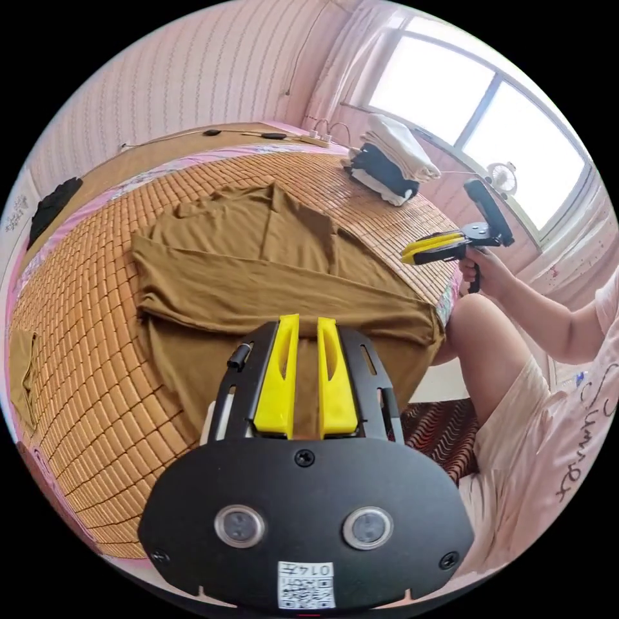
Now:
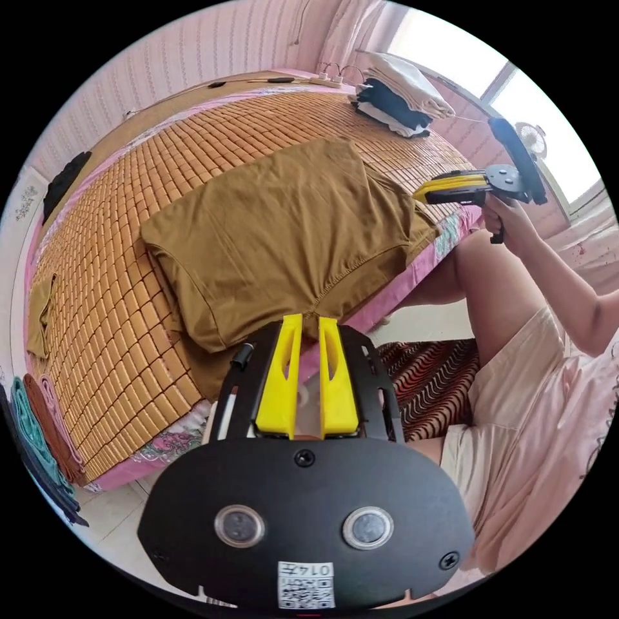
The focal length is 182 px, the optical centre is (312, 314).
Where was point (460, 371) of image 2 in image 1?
[462, 435]
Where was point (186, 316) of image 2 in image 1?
hidden
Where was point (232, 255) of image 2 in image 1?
hidden
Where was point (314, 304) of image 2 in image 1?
hidden
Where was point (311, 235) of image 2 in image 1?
hidden
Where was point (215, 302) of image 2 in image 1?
hidden
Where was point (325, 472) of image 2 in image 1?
on the gripper
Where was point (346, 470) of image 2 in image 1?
on the gripper
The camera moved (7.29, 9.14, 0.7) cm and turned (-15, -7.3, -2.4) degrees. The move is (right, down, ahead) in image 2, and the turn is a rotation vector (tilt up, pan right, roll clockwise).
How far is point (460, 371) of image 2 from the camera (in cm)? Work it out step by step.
In image 1: (462, 435)
Lens distortion: too large to triangulate
Depth ≈ 28.0 cm
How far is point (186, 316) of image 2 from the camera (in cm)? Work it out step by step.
In image 1: hidden, so can't triangulate
Depth ≈ 18.3 cm
